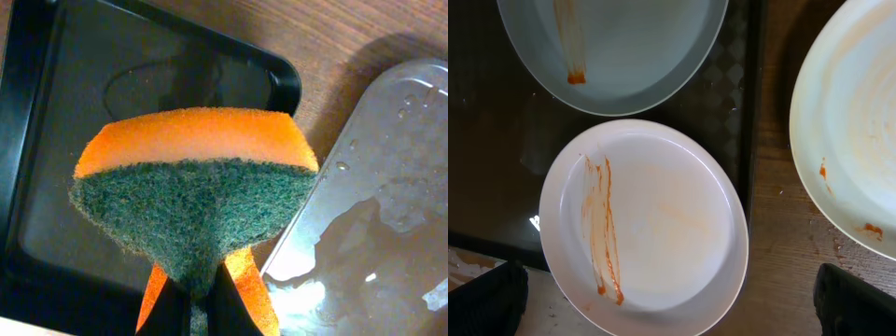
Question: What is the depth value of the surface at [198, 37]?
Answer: 221 millimeters.

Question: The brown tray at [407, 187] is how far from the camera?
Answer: 281 millimeters.

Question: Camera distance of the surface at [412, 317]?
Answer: 333 millimeters.

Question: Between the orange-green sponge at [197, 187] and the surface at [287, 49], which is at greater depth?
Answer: The surface at [287, 49].

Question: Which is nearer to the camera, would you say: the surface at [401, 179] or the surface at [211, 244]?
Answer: The surface at [211, 244].

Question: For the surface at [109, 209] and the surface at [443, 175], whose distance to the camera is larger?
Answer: The surface at [443, 175].

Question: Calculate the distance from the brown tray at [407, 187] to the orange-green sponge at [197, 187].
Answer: 275 millimeters.

